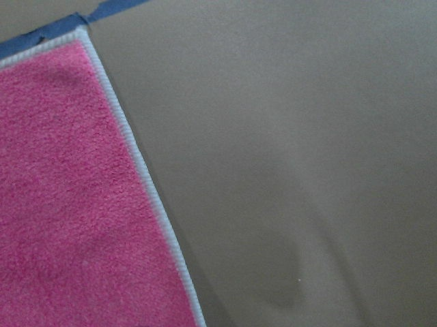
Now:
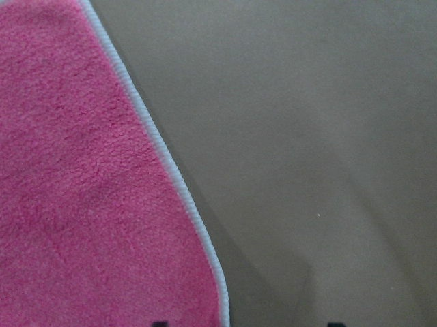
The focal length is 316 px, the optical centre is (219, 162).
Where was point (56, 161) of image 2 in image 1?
[56, 211]
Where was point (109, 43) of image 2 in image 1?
[118, 106]
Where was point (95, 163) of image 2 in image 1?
[94, 217]
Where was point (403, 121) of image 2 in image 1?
[378, 198]
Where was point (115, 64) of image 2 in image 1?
[121, 125]
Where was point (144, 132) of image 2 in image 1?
[143, 190]
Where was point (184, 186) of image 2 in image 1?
[176, 244]
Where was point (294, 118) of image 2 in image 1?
[282, 188]
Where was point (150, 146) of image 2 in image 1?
[147, 204]
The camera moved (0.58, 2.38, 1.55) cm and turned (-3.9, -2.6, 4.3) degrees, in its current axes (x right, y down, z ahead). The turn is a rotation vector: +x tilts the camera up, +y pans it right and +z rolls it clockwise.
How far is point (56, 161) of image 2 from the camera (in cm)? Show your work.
Same point in image 1: (56, 211)
Lens distortion: small
Corrected for the turn = (56, 211) rotated by (3.9, 2.6, -4.3) degrees = (78, 200)
Parallax in y = 200 - 161 = 39 px
Pixels from centre = 200 - 162 = 38 px
Depth = (focal length × move down - pixels from centre × move ahead) / parallax = (316 × 2.38 - 38 × 1.55) / 39 = (752.08 - 58.9) / 39 = 693.18 / 39 = 17.8 cm
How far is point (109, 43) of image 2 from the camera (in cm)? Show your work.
Same point in image 1: (118, 106)
Lens distortion: small
Corrected for the turn = (118, 106) rotated by (3.9, 2.6, -4.3) degrees = (128, 92)
Parallax in y = 92 - 43 = 49 px
Pixels from centre = 92 - 162 = -70 px
Depth = (focal length × move down - pixels from centre × move ahead) / parallax = (316 × 2.38 - (-70) × 1.55) / 49 = (752.08 - (-108.5)) / 49 = 860.58 / 49 = 17.6 cm
